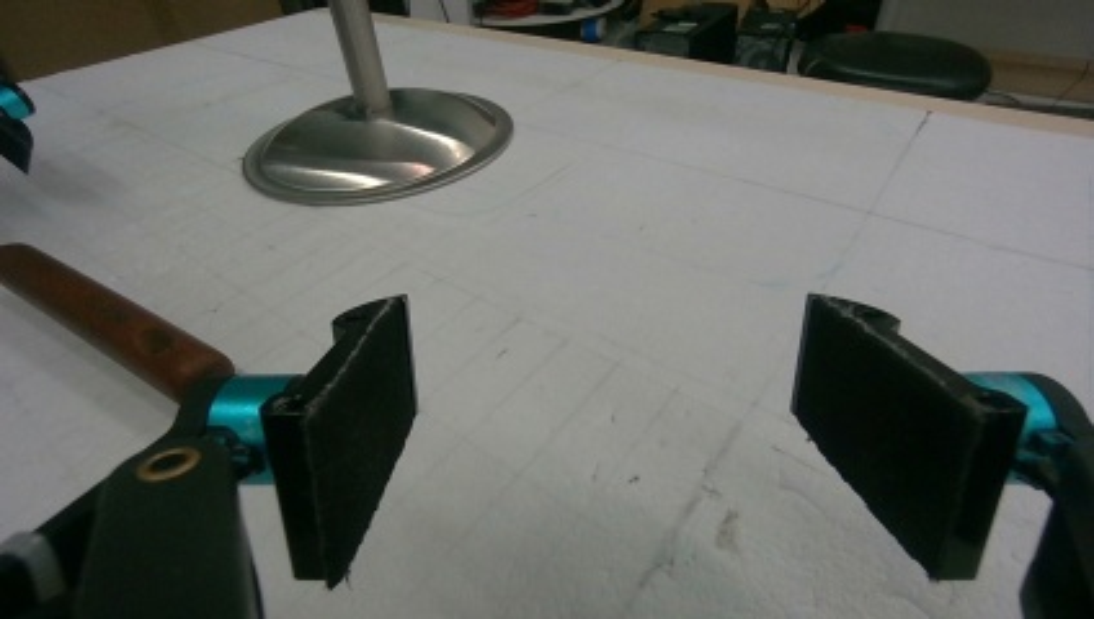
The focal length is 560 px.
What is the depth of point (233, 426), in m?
0.072
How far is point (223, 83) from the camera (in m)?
0.418
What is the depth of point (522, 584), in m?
0.124
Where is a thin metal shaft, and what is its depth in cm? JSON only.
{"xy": [370, 94], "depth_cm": 29.5}
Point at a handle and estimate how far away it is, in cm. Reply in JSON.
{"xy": [161, 354], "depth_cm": 16.3}
